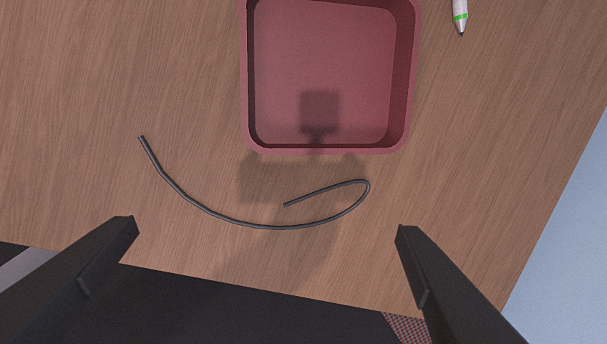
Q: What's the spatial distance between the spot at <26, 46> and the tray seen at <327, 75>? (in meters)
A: Approx. 0.32m
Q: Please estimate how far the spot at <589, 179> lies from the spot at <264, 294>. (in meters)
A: Approx. 0.72m
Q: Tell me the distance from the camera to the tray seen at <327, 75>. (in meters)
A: Approx. 0.36m
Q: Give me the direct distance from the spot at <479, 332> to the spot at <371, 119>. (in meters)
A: Approx. 0.34m
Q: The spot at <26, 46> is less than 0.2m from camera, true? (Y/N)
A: N
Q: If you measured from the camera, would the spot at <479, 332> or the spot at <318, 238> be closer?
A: The spot at <479, 332>
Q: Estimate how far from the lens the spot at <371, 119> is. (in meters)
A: Approx. 0.38m
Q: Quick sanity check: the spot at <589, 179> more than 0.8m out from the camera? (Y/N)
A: N
